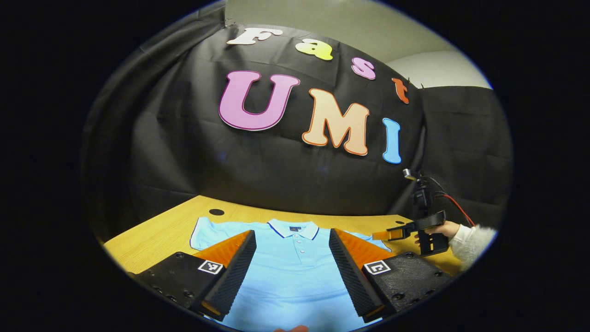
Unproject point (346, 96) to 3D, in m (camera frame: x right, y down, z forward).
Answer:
(0.247, -0.399, 0.597)

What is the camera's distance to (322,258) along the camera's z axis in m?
0.256

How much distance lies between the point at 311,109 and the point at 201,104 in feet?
1.553

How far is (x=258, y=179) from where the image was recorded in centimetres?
56.1

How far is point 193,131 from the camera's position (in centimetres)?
48.1

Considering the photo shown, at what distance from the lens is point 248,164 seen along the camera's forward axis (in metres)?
0.549

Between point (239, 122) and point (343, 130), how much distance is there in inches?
16.79

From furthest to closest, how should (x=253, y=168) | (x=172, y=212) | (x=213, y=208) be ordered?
(x=253, y=168), (x=213, y=208), (x=172, y=212)

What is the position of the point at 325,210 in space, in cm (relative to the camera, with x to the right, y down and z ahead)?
(13.1, 20.2, 60.7)

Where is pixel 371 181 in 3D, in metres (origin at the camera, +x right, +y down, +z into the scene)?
(0.354, 0.061, 0.621)

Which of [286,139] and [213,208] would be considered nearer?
[213,208]

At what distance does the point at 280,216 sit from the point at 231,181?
0.249m

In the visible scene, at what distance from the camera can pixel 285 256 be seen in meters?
0.263

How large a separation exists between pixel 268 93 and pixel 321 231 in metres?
0.610

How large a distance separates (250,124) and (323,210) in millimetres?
504

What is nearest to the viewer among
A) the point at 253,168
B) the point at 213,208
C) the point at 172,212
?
the point at 172,212

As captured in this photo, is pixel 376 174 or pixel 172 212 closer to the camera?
pixel 172 212

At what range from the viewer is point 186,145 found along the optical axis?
0.479 m

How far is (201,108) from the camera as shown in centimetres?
47.6

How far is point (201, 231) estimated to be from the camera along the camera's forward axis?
0.277 metres

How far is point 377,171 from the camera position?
24.50 inches

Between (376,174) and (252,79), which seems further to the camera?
(376,174)

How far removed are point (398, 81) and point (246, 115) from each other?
989 mm
